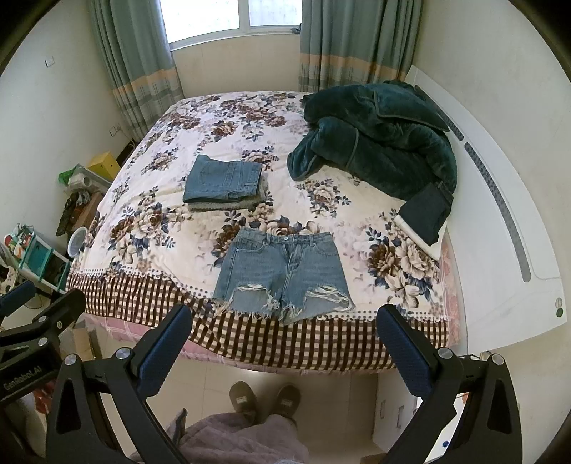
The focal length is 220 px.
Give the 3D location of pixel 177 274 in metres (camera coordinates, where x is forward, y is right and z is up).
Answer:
(0.776, -0.413, -0.124)

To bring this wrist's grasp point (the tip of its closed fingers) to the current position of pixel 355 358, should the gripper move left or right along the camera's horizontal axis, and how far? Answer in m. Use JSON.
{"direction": "right", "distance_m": 0.241}

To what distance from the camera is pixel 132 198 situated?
984 mm

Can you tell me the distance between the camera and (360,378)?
39.62 inches

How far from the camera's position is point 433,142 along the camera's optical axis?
0.796 m

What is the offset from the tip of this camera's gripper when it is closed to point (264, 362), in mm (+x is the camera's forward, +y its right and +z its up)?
(524, -66, -363)

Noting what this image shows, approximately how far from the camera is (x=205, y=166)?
2.959 feet

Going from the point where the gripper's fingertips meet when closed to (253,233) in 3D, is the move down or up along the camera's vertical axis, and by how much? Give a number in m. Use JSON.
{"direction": "up", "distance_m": 0.074}

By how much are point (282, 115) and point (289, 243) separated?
96.4 cm

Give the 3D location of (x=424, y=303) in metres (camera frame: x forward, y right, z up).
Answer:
(0.733, 0.568, -0.245)

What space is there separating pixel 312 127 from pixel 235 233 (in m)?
0.853

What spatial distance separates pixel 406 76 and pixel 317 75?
30.85 inches

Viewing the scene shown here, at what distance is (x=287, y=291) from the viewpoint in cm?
75.2

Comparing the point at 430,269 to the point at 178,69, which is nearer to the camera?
the point at 430,269

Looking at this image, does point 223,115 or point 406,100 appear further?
point 223,115

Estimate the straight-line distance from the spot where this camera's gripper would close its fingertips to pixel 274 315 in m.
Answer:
0.614

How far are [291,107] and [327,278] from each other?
1.231 metres

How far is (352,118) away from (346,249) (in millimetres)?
614

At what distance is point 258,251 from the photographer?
0.835 m

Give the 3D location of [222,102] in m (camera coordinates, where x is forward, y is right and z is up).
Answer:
(1.449, -0.490, 1.120)

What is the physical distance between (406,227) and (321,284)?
0.484 m

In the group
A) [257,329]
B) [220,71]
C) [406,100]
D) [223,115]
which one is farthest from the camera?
[220,71]

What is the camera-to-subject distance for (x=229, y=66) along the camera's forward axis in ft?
4.810

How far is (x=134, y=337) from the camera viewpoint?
679 millimetres

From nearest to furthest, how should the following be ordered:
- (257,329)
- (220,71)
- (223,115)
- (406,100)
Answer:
(257,329)
(406,100)
(223,115)
(220,71)

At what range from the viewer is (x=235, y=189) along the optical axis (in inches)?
33.93

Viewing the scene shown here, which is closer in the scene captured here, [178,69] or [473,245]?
[473,245]
